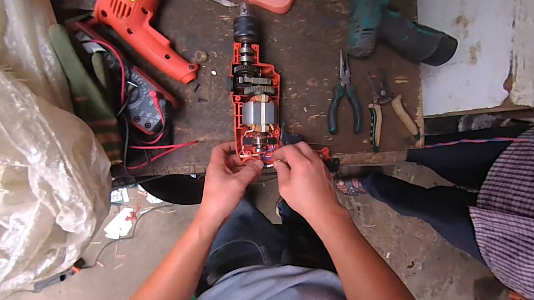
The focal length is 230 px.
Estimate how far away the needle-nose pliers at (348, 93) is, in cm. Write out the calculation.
Opposite edges: (340, 49), (358, 133)
True size across the view ~ 16.6 cm
Size in the image = sqrt((358 - 340)**2 + (133 - 49)**2) = 86 px
Depth = focal length * true size / size in the image = 230 * 16.6 / 86 = 44.4 cm
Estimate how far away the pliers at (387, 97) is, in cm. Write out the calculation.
Opposite edges: (368, 72), (418, 140)
True size across the view ~ 16.5 cm
Size in the image = sqrt((418 - 368)**2 + (140 - 72)**2) = 84 px
Depth = focal length * true size / size in the image = 230 * 16.5 / 84 = 45.2 cm
